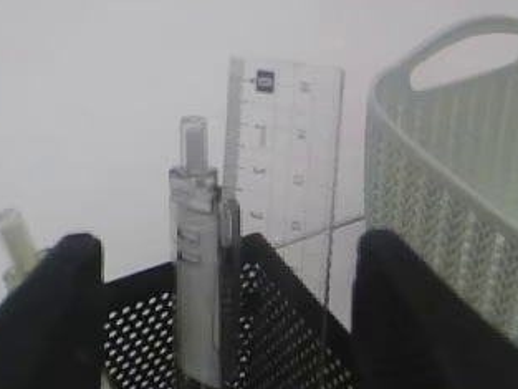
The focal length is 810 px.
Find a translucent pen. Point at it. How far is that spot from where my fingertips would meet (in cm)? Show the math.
Where the fingertips would meet: at (229, 290), depth ≈ 12.0 cm
Translucent pen: at (192, 283), depth ≈ 17.5 cm
Ahead = object depth - fingertip depth = 17.5 - 12.0 = 5.5 cm
Right of the fingertips ≈ -0.7 cm
Down from the fingertips ≈ 1.3 cm
Straight-line distance = √(ahead² + right² + down²) = √(5.5² + (-0.7)² + 1.3²) = 5.7 cm
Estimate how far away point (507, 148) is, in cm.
36.5
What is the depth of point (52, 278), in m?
0.101
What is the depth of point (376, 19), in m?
0.574
